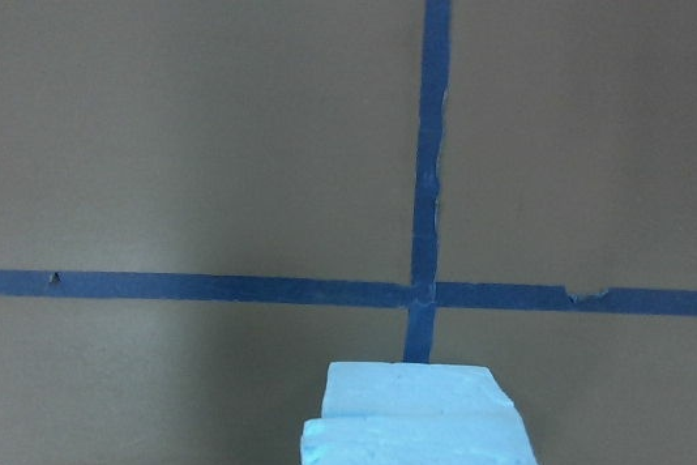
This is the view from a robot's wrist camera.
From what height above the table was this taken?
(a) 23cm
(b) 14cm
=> a
